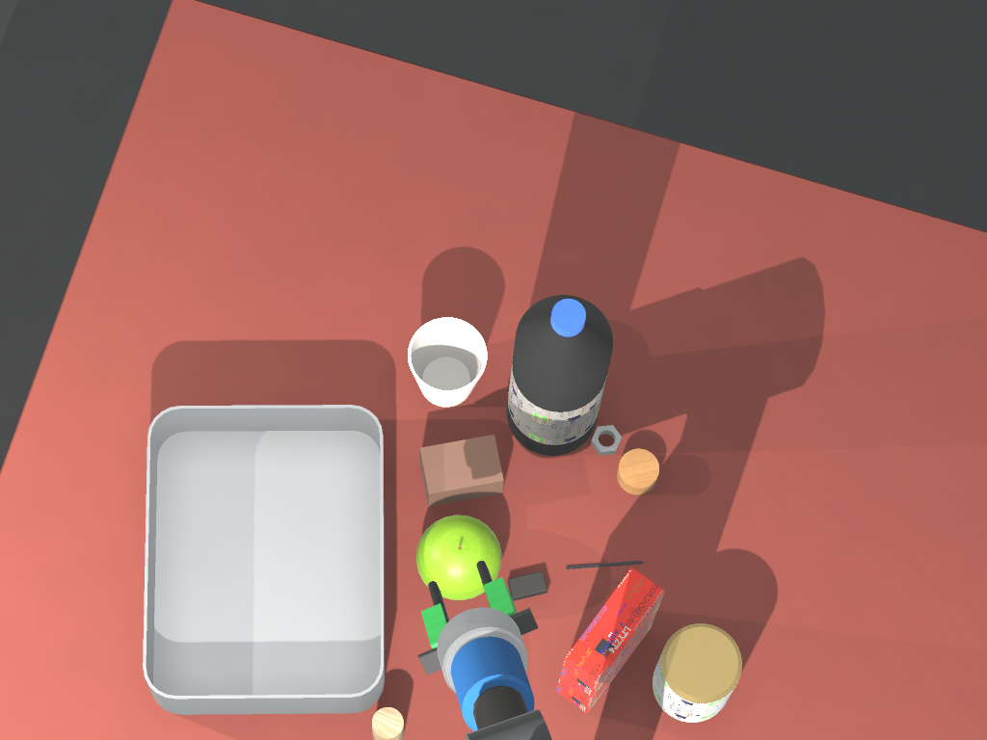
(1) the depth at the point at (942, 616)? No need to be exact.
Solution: 2.8 meters
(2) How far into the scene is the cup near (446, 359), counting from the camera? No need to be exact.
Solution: 2.9 meters
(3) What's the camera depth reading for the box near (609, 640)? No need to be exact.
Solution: 2.7 meters
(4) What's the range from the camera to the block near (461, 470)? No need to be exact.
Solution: 2.8 meters
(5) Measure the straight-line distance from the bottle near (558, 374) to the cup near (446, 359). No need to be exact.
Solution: 0.3 meters
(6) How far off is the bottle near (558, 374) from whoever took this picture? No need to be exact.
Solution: 2.6 meters
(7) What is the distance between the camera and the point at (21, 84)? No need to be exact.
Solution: 3.8 meters
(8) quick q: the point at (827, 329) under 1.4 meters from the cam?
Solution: no
